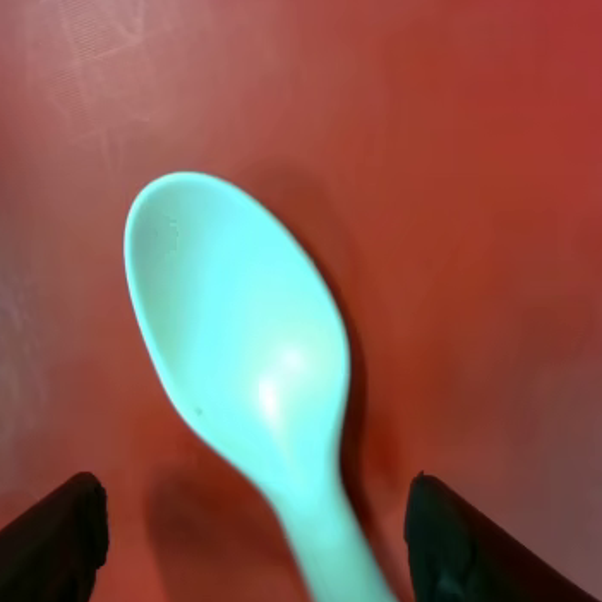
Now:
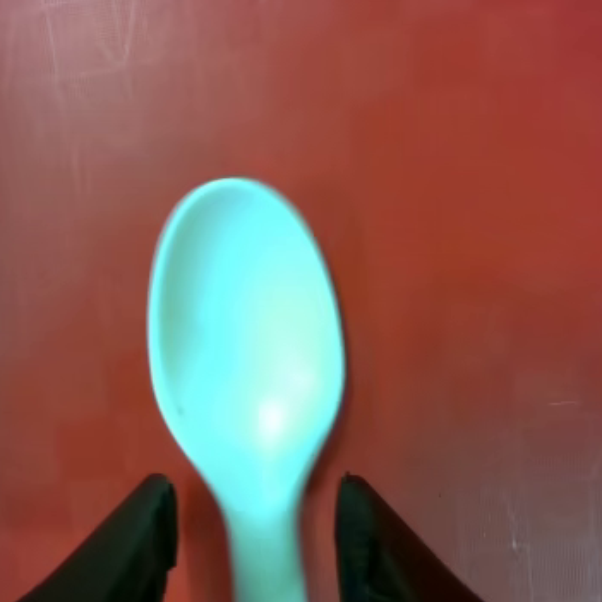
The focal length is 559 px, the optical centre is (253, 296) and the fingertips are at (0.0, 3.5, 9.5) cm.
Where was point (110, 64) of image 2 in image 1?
[124, 42]
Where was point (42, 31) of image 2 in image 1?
[56, 20]
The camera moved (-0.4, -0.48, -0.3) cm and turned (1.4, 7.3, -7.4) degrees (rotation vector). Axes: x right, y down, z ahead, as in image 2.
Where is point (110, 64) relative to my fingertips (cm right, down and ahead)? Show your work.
Same point in image 1: (124, 42)
Lens distortion: small
Corrected for the turn = (124, 42) rotated by (-1.4, -7.3, 7.4) degrees = (83, 30)
Shift in y = 30 - 64 = -34 px
Pixels from centre = 30 - 296 = -266 px
Depth = (focal length * move down - pixels from centre * move ahead) / shift = (559 * (-0.48) - (-266) * (-0.3)) / (-34) = (-268.32 - 79.8) / (-34) = -348.12 / (-34) = 10.2 cm
Right of the camera = (x - centre x) * depth / focal length = (110 - 253) * 10.2 / 559 = -2.6 cm
Down from the camera = (y - centre y) * depth / focal length = (64 - 296) * 10.2 / 559 = -4.2 cm
From the fingertips = (right, down, depth) - fingertips = (-2.6, -4.2, 10.2) - (0.0, 3.5, 9.5) = (-2.6, -7.7, 0.7) cm
If I closed now, would that point be between the fingertips? no
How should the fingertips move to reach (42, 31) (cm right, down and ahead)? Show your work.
Same point in image 1: (56, 20)
Lens distortion: small
Corrected for the turn = (56, 20) rotated by (-1.4, -7.3, 7.4) degrees = (14, -5)
Shift in y = -5 - 31 = -36 px
Pixels from centre = -5 - 296 = -301 px
Depth = (focal length * move down - pixels from centre * move ahead) / shift = (559 * (-0.48) - (-301) * (-0.3)) / (-36) = (-268.32 - 90.3) / (-36) = -358.62 / (-36) = 10.0 cm
Right of the camera = (x - centre x) * depth / focal length = (42 - 253) * 10.0 / 559 = -3.8 cm
Down from the camera = (y - centre y) * depth / focal length = (31 - 296) * 10.0 / 559 = -4.7 cm
From the fingertips = (right, down, depth) - fingertips = (-3.8, -4.7, 10.0) - (0.0, 3.5, 9.5) = (-3.8, -8.2, 0.5) cm
If I closed now, would that point be between the fingertips? no
